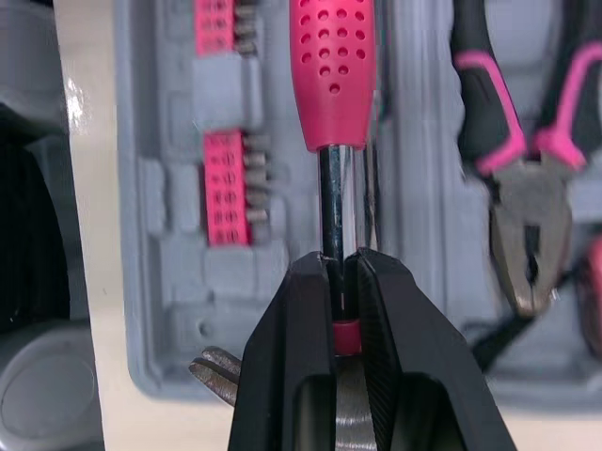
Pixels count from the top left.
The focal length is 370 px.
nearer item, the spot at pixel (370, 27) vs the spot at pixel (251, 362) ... The spot at pixel (251, 362).
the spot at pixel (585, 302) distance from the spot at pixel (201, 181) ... 0.155 m.
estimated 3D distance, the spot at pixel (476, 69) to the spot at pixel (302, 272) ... 0.106 m.
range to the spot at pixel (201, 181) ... 0.152 m.
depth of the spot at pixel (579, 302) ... 0.139 m.
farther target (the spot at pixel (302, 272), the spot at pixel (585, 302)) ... The spot at pixel (585, 302).
